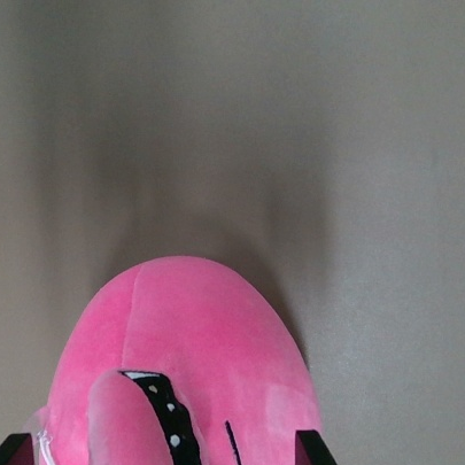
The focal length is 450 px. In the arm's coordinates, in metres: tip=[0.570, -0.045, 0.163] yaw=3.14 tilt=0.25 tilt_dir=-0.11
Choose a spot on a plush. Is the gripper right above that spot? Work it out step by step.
Plush: pixel (180, 367)
Where the gripper would land: (165, 439)
Offset right in the image ≈ -0.005 m, ignoring height (the point only appears right of the landing spot because of the viewpoint)
Offset up in the image ≈ 0.014 m
Image right, in the arm's axes = (cos(yaw), sin(yaw)) = (cos(3.14), sin(3.14)) = (-1.000, 0.002)
Image up, in the arm's axes = (-sin(yaw), cos(yaw)) = (-0.002, -1.000)
Move = offset right × image right + offset up × image up = -0.005 × (-1.000, 0.002) + 0.014 × (-0.002, -1.000) = (0.005, -0.014) m
Target = tip + move = (0.570, -0.045) + (0.005, -0.014) = (0.575, -0.059) m
Distance to move = √(0.005² + (-0.014)²) = 0.015 m
Lined up (within 0.02 m)? 0.015 < 0.02, so yes
